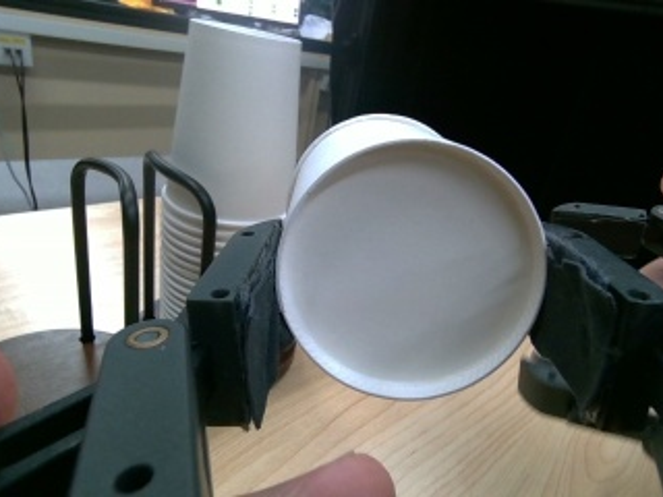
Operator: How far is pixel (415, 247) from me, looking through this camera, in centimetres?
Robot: That's 9.3 centimetres.
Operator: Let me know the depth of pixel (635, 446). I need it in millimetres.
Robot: Its depth is about 287 millimetres.
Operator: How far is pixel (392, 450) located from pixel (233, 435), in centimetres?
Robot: 9.0 centimetres or so.
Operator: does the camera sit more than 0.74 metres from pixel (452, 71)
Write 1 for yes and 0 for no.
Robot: 1
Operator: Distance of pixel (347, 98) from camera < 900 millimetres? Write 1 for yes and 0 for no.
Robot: 0
